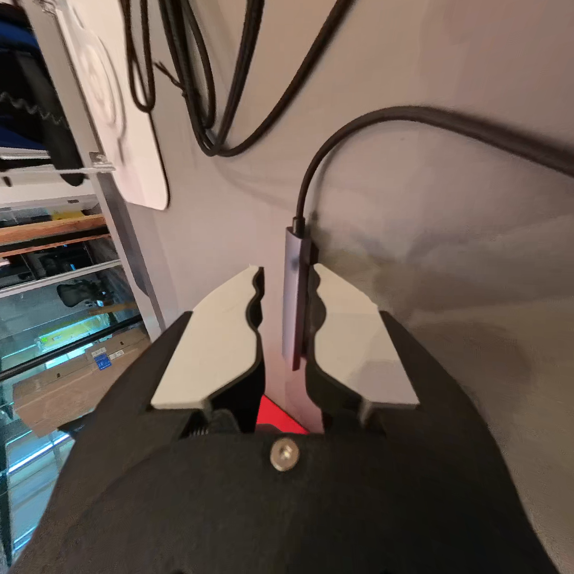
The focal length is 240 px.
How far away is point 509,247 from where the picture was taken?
0.081 m

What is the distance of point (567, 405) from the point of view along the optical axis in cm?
8.6

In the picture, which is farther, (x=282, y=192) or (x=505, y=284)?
(x=282, y=192)

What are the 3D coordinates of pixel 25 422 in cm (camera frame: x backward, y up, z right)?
(-267.3, -150.2, -289.9)

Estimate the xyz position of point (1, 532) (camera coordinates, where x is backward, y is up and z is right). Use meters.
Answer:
(-3.375, -3.437, -3.994)

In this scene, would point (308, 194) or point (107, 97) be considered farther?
point (107, 97)

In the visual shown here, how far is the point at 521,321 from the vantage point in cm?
8.6

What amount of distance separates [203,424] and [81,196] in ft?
13.596

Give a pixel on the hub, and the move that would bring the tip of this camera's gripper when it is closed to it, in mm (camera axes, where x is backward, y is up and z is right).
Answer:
(295, 298), offset (-1, -17, 5)

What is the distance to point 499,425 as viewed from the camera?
10.5 cm

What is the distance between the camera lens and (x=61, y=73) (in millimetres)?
340

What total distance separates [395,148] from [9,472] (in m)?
7.060

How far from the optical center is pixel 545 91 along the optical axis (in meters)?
0.064

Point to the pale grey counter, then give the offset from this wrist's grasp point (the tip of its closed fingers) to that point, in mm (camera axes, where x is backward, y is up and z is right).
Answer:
[435, 217], offset (50, 16, 57)

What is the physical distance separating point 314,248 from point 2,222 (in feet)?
15.245

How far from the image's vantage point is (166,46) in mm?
163

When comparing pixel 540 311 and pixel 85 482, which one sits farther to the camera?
pixel 540 311

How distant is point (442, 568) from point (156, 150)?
0.947ft

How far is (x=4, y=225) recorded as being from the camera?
3.063m
